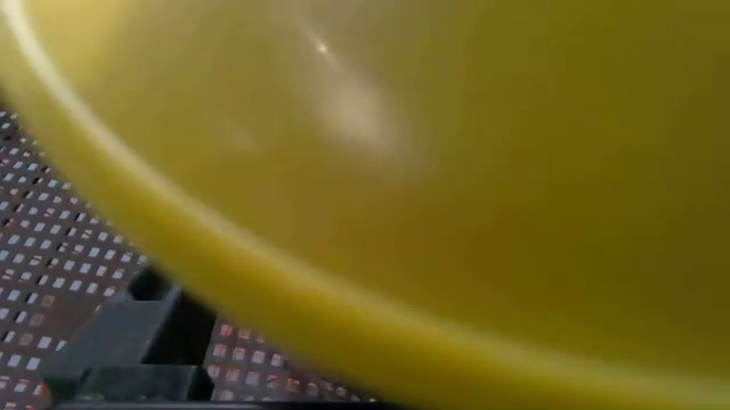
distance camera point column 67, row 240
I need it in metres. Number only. 0.234
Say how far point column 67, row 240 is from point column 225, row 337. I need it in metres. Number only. 0.119
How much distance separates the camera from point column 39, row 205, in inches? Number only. 9.6
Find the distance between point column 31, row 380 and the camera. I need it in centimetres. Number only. 20.0
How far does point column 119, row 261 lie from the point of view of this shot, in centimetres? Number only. 23.0
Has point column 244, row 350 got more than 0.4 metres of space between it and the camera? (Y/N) N
